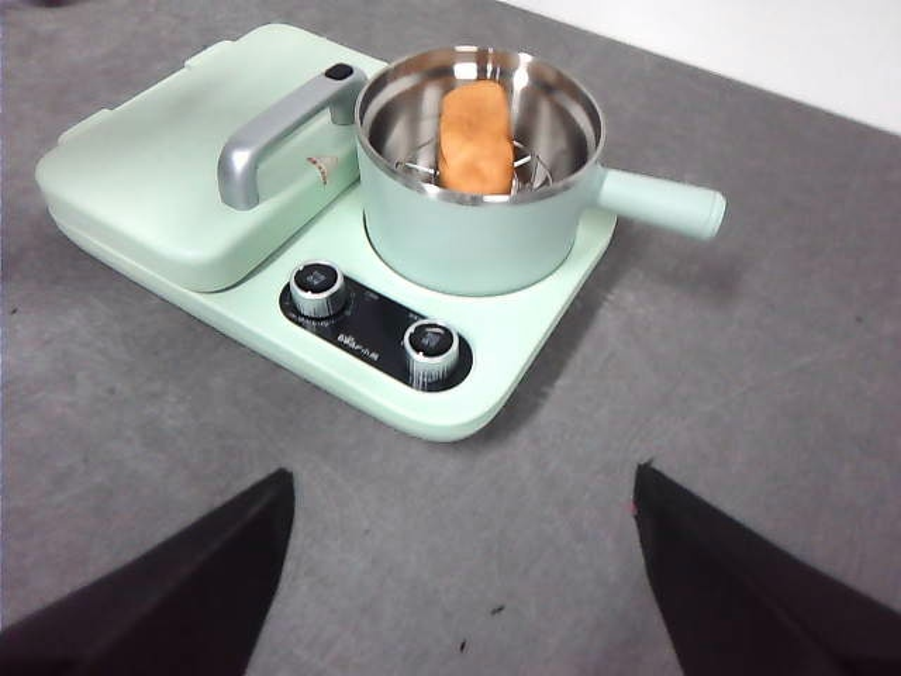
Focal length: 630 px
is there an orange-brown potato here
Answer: yes
